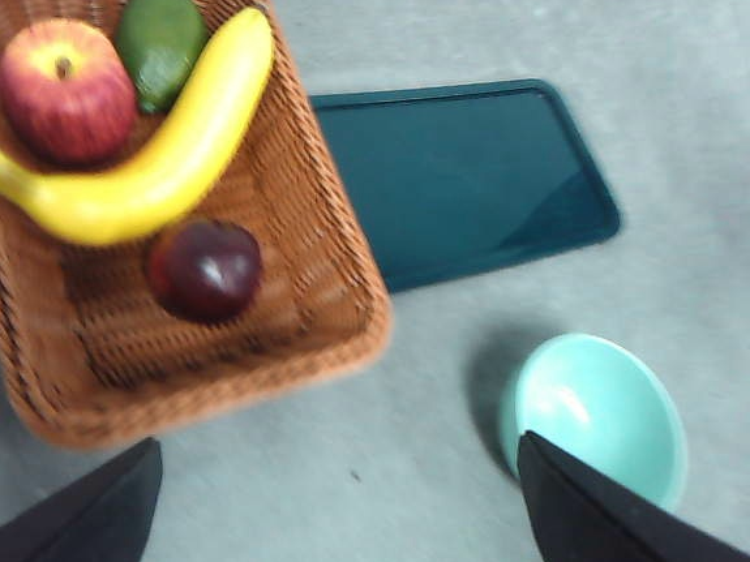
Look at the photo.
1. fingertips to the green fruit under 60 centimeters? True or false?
True
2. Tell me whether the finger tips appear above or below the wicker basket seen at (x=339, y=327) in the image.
Below
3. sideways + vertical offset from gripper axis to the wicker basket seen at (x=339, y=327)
Left by 0.3 centimeters, down by 6.2 centimeters
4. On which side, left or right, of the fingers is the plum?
Left
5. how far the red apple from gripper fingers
27.6 centimeters
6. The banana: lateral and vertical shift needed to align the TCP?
Left by 11.5 centimeters, up by 3.3 centimeters
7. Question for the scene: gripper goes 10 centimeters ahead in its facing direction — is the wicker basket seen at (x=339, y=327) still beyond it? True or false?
True
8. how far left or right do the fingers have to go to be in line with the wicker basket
Left by 0.3 centimeters
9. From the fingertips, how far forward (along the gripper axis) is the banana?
24.4 centimeters
